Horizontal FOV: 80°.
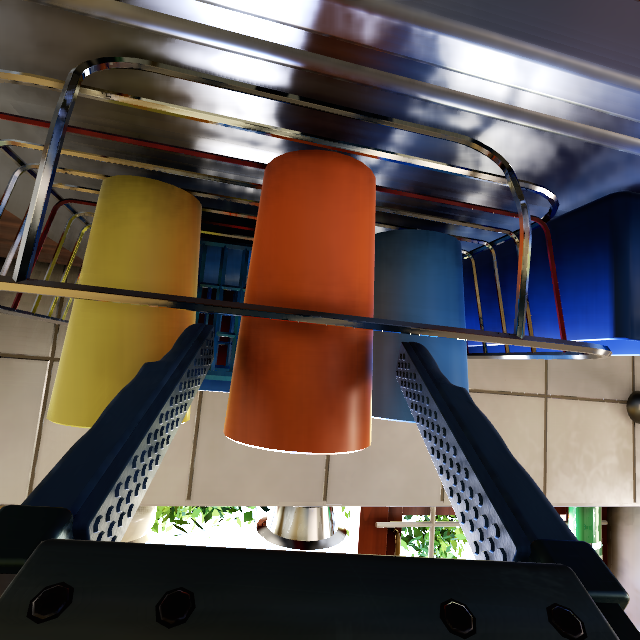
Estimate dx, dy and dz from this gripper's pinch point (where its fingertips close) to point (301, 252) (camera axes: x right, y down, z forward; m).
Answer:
(-0.002, -0.041, -0.012)

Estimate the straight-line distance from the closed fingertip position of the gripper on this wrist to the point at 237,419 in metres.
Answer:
0.04

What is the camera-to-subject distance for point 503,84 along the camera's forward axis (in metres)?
0.14

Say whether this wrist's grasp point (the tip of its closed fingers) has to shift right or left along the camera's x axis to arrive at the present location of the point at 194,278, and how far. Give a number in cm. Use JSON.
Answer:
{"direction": "left", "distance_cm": 6.8}

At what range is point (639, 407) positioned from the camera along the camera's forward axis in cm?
74.2

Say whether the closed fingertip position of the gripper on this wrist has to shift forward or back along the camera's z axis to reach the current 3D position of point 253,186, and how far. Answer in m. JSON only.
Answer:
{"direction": "forward", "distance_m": 0.038}

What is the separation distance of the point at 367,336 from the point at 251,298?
2.10 inches

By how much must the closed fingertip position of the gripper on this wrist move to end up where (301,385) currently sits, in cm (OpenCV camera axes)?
(-0.2, 1.2, -2.1)

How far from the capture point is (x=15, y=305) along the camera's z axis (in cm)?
23.6

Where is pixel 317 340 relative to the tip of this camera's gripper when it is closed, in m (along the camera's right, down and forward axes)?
(0.005, -0.005, -0.017)

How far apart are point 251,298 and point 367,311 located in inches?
2.01

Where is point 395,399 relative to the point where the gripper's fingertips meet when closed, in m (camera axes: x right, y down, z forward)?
(0.050, 0.034, 0.057)

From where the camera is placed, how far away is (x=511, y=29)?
123 millimetres

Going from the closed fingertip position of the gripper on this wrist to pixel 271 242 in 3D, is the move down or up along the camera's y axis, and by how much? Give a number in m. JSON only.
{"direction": "up", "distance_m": 0.047}

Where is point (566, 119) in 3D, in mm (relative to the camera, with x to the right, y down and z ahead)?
(105, -85, 161)

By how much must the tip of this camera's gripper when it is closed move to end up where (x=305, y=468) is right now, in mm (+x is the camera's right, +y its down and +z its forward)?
(-18, 223, 434)

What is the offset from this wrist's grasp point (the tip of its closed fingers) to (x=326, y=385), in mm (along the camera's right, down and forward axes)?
(8, 12, -19)

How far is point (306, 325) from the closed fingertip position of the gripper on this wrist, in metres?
0.02

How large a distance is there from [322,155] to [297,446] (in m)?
0.12

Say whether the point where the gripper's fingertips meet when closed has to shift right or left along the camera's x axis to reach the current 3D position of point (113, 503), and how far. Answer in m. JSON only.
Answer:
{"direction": "left", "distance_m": 0.037}
